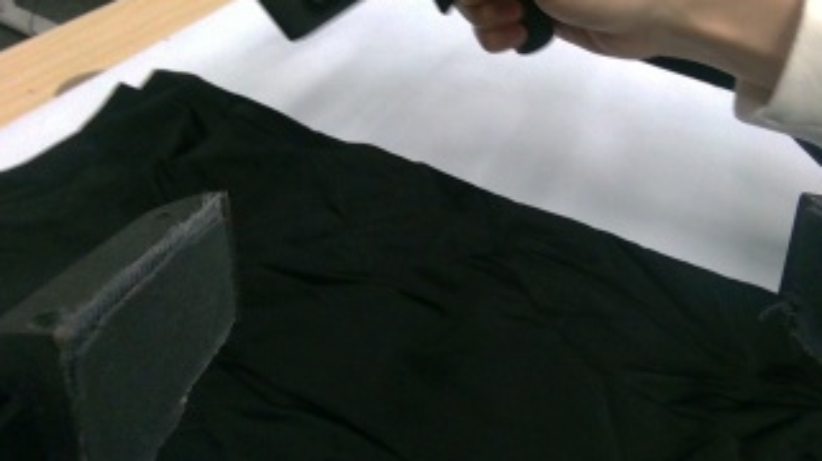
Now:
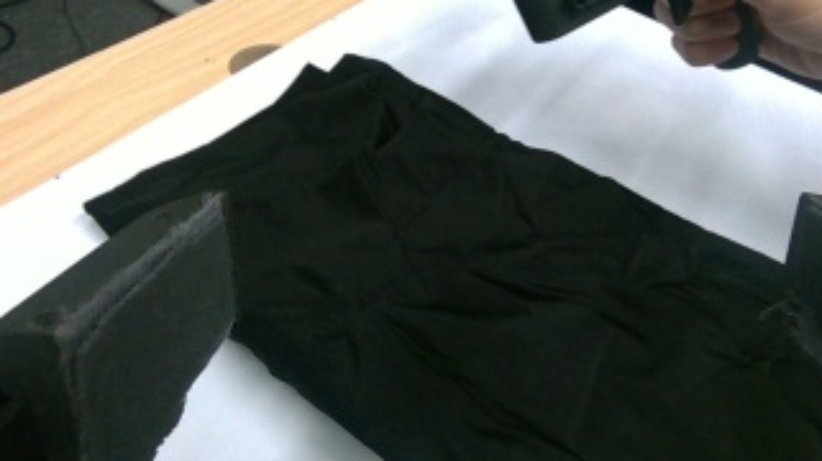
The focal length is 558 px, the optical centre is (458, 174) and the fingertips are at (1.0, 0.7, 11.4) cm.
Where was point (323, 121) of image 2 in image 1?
[130, 137]
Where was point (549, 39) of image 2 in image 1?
[300, 37]
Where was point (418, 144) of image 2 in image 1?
[223, 149]
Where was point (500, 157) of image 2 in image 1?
[309, 154]
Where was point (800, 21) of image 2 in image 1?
[565, 1]
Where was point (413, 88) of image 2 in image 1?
[224, 96]
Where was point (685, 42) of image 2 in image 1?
[478, 30]
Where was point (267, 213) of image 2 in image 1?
[61, 231]
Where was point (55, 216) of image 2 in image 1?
out of view
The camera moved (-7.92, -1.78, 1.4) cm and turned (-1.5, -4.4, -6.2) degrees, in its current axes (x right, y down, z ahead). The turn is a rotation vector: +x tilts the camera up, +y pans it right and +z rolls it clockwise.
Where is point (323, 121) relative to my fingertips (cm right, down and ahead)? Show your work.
Match in image 1: (130, 137)
Lens distortion: small
Corrected for the turn = (130, 137) rotated by (1.5, 4.4, 6.2) degrees = (191, 92)
Parallax in x = 191 − 323 = -132 px
Pixels from centre = 191 − 458 = -267 px
Depth = (focal length × move right − pixels from centre × move ahead) ÷ parallax = (558 × (-7.92) − (-267) × 1.4) ÷ (-132) = (-4419.36 − (-373.8)) ÷ (-132) = -4045.56 ÷ (-132) = 30.6 cm
Right of the camera = (x − centre x) × depth ÷ focal length = (323 − 458) × 30.6 ÷ 558 = -7.4 cm
Down from the camera = (y − centre y) × depth ÷ focal length = (121 − 174) × 30.6 ÷ 558 = -2.9 cm
From the fingertips = (right, down, depth) − fingertips = (-7.4, -2.9, 30.6) − (1.0, 0.7, 11.4) = (-8.4, -3.6, 19.2) cm
Between the fingers? no
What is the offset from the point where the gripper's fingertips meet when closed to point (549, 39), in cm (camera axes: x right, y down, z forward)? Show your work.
Match in image 1: (300, 37)
Lens distortion: small
Corrected for the turn = (300, 37) rotated by (1.5, 4.4, 6.2) degrees = (361, 10)
Parallax in x = 361 − 549 = -188 px
Pixels from centre = 361 − 458 = -97 px
Depth = (focal length × move right − pixels from centre × move ahead) ÷ parallax = (558 × (-7.92) − (-97) × 1.4) ÷ (-188) = (-4419.36 − (-135.8)) ÷ (-188) = -4283.56 ÷ (-188) = 22.8 cm
Right of the camera = (x − centre x) × depth ÷ focal length = (549 − 458) × 22.8 ÷ 558 = 3.7 cm
Down from the camera = (y − centre y) × depth ÷ focal length = (39 − 174) × 22.8 ÷ 558 = -5.5 cm
From the fingertips = (right, down, depth) − fingertips = (3.7, -5.5, 22.8) − (1.0, 0.7, 11.4) = (2.7, -6.2, 11.4) cm
Between the fingers? no
